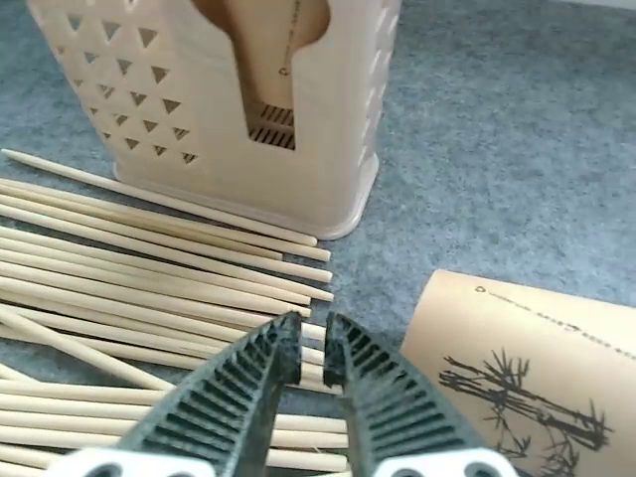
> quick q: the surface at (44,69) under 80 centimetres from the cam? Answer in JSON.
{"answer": true}
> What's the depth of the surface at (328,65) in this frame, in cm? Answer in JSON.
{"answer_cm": 14.9}
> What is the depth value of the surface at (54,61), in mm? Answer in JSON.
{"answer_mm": 313}
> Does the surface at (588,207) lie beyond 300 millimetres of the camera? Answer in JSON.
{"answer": false}
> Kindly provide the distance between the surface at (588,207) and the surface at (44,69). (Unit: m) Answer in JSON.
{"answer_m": 0.358}
